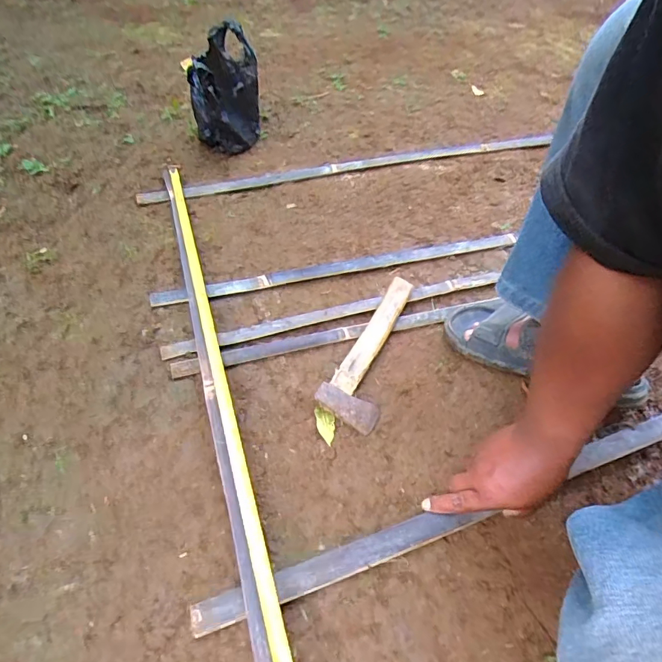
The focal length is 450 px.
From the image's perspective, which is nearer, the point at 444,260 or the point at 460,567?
the point at 460,567

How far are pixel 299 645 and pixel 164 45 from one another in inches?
71.41

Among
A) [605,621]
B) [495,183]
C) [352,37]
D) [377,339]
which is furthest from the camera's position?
[352,37]

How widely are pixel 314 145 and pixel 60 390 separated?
0.814 meters

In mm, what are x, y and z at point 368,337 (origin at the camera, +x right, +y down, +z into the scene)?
(58, 10, 683)

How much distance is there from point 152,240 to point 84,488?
0.482m

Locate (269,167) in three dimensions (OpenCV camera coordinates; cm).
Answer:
(-14.4, -38.2, 104.1)

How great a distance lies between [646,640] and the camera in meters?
0.191

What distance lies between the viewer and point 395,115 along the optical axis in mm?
1225

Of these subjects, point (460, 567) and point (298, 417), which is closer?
point (460, 567)

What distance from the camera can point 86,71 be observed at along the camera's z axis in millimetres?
1374

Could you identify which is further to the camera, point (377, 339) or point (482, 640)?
point (377, 339)

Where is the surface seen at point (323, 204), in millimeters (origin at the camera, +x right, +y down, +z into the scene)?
(-16, -269, 949)

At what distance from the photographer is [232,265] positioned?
0.813m

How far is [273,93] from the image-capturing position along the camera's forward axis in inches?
51.39

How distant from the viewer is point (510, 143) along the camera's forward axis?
3.842 feet

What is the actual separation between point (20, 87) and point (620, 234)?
1.591 meters

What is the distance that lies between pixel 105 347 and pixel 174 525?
303 mm

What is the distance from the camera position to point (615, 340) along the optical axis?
0.325 m

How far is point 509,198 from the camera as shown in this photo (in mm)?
1014

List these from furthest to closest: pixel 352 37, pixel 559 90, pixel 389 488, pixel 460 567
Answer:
pixel 352 37 → pixel 559 90 → pixel 389 488 → pixel 460 567

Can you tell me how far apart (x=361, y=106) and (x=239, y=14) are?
97.9 centimetres

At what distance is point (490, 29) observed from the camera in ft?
5.979
